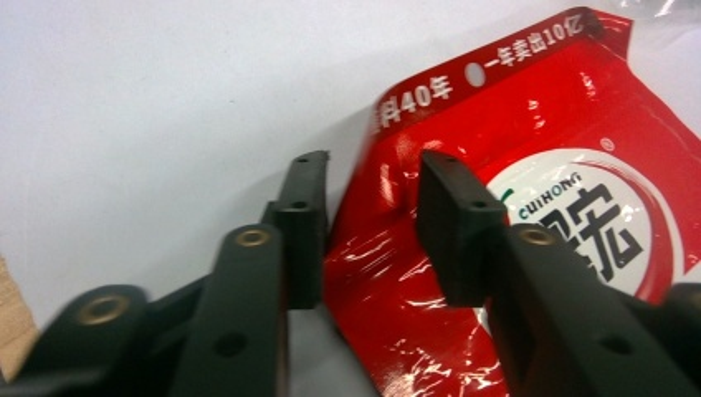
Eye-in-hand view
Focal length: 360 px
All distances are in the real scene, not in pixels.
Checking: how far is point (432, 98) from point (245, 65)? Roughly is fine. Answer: 7 centimetres
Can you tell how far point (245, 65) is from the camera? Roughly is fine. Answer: 12 centimetres
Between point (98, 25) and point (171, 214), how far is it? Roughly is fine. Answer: 8 centimetres
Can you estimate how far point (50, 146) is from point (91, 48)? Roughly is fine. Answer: 4 centimetres
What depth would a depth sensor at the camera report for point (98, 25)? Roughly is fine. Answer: 12 centimetres
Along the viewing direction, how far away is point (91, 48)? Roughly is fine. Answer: 12 centimetres
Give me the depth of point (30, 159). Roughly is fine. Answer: 10 centimetres
